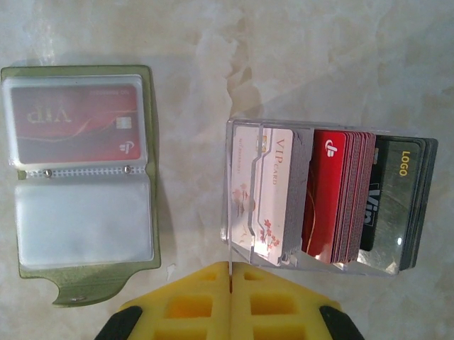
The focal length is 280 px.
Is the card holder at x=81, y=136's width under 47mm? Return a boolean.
False

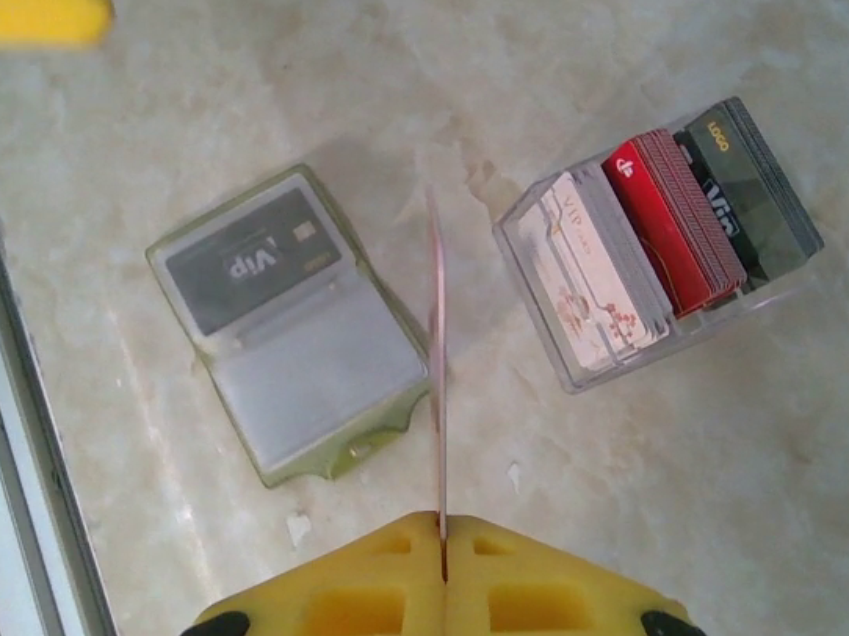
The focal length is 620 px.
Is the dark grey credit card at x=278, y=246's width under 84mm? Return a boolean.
True

